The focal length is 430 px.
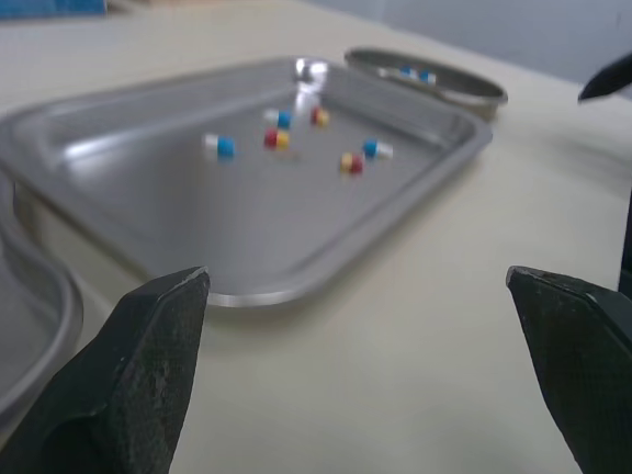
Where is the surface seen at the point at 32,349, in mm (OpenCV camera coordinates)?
(-87, 34, 132)

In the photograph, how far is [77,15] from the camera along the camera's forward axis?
0.501 metres

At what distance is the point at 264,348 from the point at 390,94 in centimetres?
30.9

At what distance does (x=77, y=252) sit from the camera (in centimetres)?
18.2

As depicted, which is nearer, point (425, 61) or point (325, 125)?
point (325, 125)

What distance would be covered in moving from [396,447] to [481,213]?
0.179m

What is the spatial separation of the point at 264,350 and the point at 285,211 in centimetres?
10.0

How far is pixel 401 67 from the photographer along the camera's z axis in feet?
1.698

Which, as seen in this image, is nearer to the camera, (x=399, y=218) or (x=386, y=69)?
(x=399, y=218)

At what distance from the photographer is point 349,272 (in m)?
0.199

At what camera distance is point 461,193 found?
28.7cm

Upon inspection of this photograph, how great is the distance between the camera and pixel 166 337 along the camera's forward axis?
73 millimetres

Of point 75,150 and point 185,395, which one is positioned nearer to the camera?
point 185,395

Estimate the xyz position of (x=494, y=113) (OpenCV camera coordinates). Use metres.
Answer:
(0.180, -0.125, 0.433)

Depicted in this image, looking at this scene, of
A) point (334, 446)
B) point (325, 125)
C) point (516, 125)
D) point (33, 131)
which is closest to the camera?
point (334, 446)

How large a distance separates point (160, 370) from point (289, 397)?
0.261 ft

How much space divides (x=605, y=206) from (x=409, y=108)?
0.176 metres

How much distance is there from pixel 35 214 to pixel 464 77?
453 mm

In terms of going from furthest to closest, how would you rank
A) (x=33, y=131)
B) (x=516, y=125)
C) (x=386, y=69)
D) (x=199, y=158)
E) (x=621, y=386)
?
(x=386, y=69)
(x=516, y=125)
(x=199, y=158)
(x=33, y=131)
(x=621, y=386)

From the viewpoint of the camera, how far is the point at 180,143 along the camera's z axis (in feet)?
0.945

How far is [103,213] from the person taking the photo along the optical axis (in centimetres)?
17.2

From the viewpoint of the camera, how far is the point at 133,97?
0.289m

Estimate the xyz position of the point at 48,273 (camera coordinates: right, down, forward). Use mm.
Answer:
(-91, 13, 147)
